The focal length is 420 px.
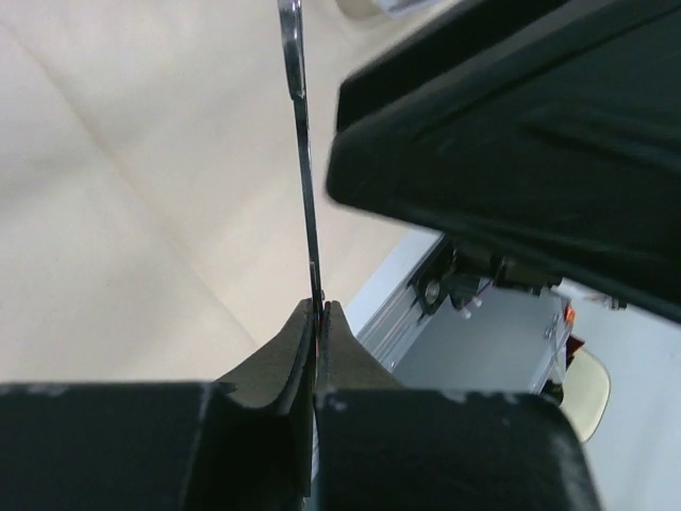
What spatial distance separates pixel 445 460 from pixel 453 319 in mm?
599

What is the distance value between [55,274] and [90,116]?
0.098 m

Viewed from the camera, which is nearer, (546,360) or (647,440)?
(546,360)

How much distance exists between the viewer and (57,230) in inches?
9.75

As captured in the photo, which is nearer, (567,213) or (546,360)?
(567,213)

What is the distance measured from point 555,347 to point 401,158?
1039 mm

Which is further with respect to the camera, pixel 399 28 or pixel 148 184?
pixel 399 28

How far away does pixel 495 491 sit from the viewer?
0.093ft

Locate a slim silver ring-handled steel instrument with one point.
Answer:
(304,160)

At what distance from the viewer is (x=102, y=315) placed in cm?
27.3

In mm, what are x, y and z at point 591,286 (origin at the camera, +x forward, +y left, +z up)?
(77, -47, -5)

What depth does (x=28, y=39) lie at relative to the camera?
22.4cm

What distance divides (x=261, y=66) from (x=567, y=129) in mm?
302

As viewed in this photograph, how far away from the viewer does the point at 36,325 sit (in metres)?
0.249

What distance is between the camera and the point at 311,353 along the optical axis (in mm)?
100

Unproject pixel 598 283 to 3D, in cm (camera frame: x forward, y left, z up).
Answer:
(7.6, -4.7, -0.4)

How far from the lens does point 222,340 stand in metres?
0.340

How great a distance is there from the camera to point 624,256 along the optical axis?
0.076 m
